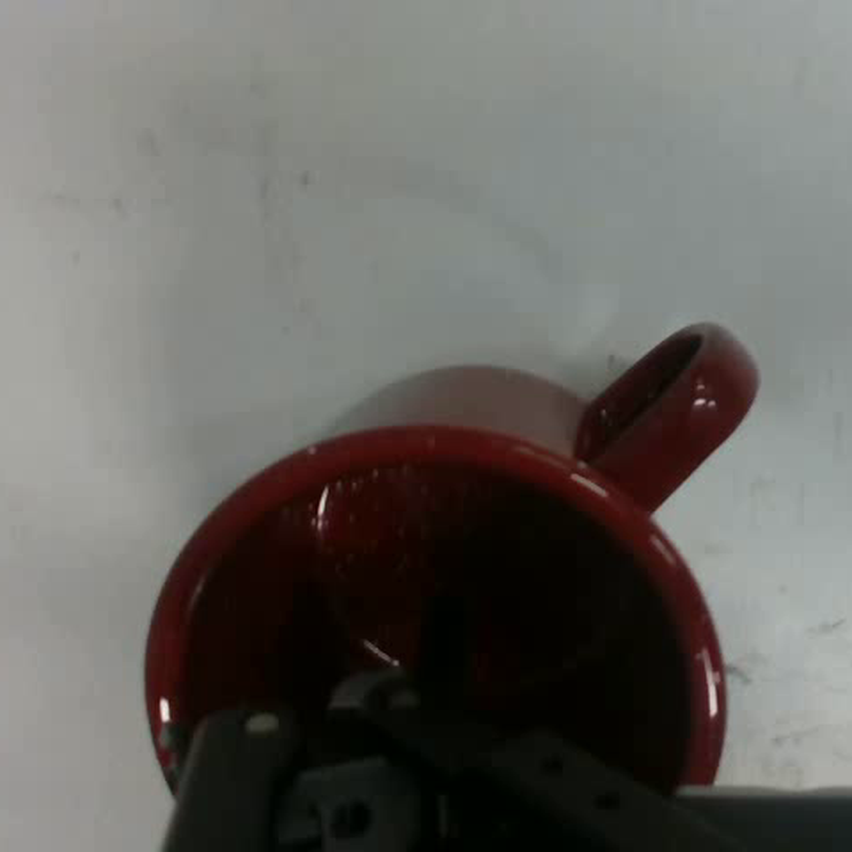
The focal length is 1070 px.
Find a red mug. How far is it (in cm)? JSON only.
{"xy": [503, 506], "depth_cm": 26.3}
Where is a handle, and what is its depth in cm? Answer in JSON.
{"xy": [671, 409], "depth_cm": 19.3}
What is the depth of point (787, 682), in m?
0.271
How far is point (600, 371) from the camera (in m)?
0.255
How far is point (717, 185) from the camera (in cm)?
24.3
